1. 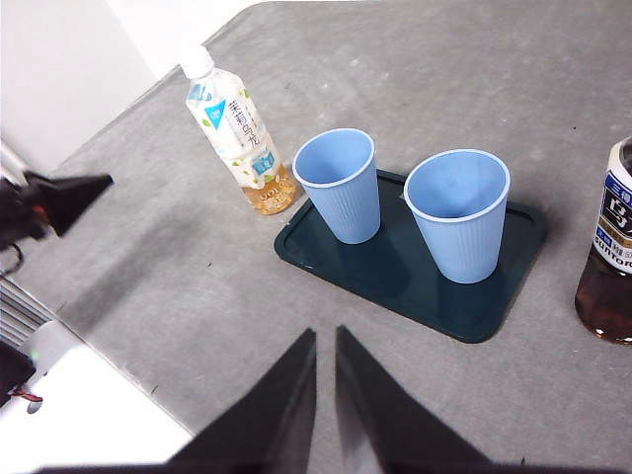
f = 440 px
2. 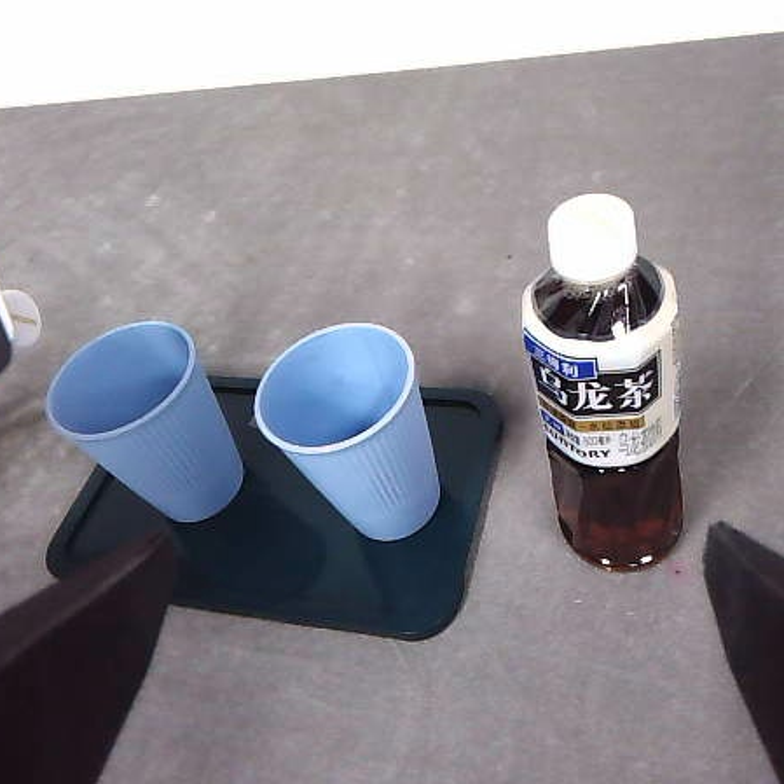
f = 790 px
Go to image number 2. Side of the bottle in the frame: right.
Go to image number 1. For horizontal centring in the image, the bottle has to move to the right.
